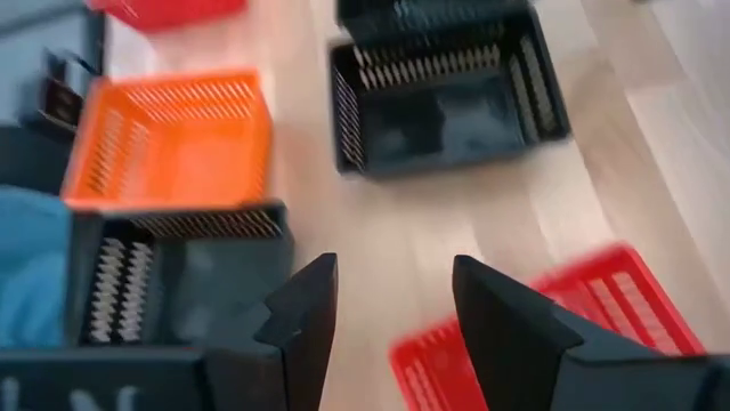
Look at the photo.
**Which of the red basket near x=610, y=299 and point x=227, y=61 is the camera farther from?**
point x=227, y=61

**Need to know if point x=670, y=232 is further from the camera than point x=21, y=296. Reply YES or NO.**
NO

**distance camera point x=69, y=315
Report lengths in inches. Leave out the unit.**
13.0

